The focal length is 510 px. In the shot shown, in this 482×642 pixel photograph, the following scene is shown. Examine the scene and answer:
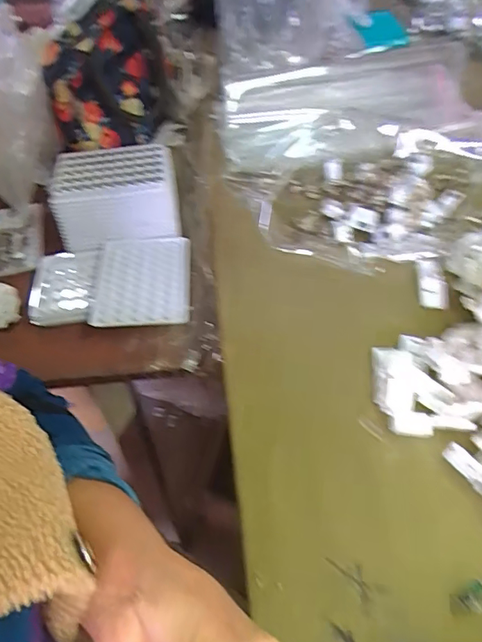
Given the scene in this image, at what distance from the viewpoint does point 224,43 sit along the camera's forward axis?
84.5cm

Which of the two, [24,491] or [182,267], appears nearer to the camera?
[24,491]

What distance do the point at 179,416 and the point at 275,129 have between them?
0.779 m

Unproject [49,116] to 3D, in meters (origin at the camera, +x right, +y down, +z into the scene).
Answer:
(-0.240, -0.255, 0.636)

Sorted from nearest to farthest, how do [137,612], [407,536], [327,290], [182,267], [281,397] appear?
[137,612], [407,536], [281,397], [327,290], [182,267]

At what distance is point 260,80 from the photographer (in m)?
0.664

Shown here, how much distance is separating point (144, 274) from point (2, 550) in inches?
13.74

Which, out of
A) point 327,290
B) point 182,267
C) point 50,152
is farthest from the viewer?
point 50,152

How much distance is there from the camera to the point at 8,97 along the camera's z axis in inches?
23.74

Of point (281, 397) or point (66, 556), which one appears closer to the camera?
point (66, 556)

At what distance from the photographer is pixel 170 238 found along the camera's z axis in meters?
0.574

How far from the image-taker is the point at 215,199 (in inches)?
22.36

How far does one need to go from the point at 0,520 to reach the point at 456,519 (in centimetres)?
28.0

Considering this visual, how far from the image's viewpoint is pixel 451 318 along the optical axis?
0.457 metres

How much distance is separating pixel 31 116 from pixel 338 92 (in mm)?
417

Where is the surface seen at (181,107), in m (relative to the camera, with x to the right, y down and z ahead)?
(-0.090, -0.321, 0.765)

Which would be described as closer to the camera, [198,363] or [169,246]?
[198,363]

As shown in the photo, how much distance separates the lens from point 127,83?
0.691 metres

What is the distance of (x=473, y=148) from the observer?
1.558 feet

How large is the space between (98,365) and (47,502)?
0.798 ft

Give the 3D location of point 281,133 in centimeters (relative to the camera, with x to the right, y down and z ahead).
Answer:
(5.4, -25.4, 68.7)

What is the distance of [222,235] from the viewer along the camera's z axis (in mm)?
528

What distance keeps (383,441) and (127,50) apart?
2.043 ft
